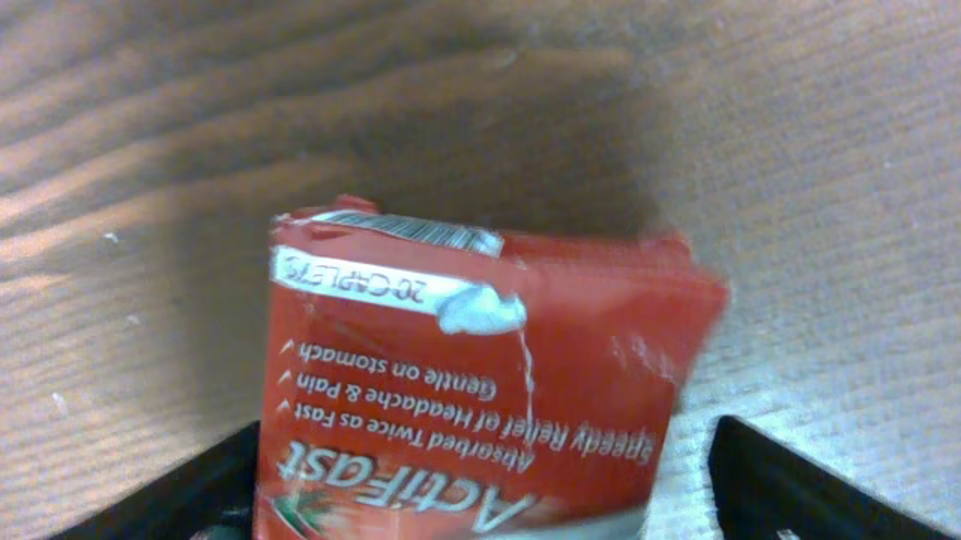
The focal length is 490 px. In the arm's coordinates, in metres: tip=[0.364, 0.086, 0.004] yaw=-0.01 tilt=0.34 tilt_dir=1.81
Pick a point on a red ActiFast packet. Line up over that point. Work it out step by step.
Red ActiFast packet: at (481, 375)
Where the gripper would land: (480, 443)
Gap right in the picture ≈ 0.002 m
Gap up in the picture ≈ 0.022 m
Picture right, in the arm's axes = (cos(yaw), sin(yaw)) = (cos(-0.01), sin(-0.01)) = (1.000, -0.010)
Picture up, in the arm's axes = (-sin(yaw), cos(yaw)) = (0.010, 1.000)
Move = gap right × picture right + gap up × picture up = 0.002 × (1.000, -0.010) + 0.022 × (0.010, 1.000) = (0.002, 0.022) m
Goal = tip + move = (0.364, 0.086) + (0.002, 0.022) = (0.366, 0.108) m
Distance to move = √(0.002² + 0.022²) = 0.022 m
Lined up before moving (within 0.02 m)? 0.022 ≥ 0.02, so no
